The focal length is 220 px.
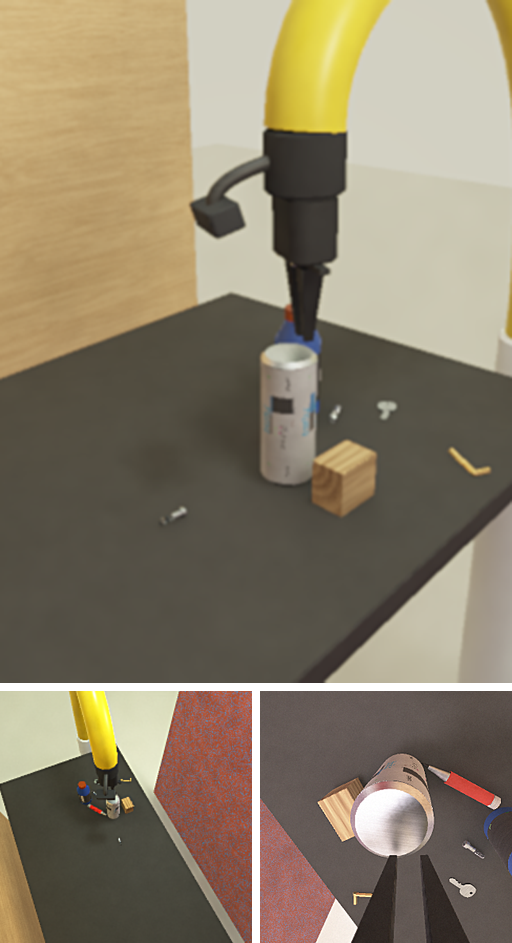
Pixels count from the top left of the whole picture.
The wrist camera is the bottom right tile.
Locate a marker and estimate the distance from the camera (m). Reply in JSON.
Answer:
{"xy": [466, 787], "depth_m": 0.238}

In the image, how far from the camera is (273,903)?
653 millimetres

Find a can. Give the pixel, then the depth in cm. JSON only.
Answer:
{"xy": [394, 809], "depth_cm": 13.2}

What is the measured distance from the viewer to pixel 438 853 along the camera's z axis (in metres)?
0.295

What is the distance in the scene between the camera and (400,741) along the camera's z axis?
0.242 meters

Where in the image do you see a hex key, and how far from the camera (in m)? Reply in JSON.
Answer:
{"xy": [360, 894], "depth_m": 0.332}

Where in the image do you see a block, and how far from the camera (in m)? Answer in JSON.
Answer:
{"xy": [341, 806], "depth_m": 0.232}

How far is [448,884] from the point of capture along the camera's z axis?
31.3cm

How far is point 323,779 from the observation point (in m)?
0.272

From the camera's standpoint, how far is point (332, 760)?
26.1 cm

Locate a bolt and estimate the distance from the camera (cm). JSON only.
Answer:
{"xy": [467, 845], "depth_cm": 27.5}

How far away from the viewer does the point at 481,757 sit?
23.7 cm

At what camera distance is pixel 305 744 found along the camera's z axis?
0.257 metres
